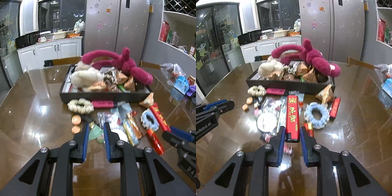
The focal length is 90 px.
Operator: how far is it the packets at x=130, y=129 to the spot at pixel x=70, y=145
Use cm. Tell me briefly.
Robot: Best guess: 17.9 cm.
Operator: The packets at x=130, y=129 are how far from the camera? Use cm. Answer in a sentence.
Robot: Its depth is about 21.3 cm.
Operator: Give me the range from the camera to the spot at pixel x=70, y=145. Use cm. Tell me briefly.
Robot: 7.3 cm or so.
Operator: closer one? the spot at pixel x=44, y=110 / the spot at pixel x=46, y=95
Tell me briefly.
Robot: Should be the spot at pixel x=44, y=110.
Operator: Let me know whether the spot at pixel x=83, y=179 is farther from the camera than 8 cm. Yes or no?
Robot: Yes
